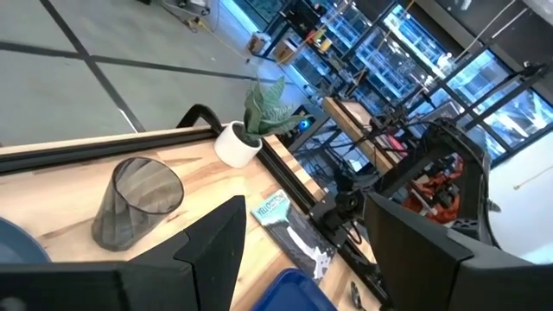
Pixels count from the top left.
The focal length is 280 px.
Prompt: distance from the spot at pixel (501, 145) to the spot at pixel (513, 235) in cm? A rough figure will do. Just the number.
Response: 131

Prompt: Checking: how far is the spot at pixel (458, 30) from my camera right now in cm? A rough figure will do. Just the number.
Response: 386

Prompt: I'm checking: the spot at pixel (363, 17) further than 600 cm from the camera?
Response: No.

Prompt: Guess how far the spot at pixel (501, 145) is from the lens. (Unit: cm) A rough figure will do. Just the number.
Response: 411

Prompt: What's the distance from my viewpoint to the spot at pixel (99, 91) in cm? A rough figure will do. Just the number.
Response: 178

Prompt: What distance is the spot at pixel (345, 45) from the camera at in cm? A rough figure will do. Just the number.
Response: 435

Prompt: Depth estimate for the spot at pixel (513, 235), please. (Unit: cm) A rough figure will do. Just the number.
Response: 401

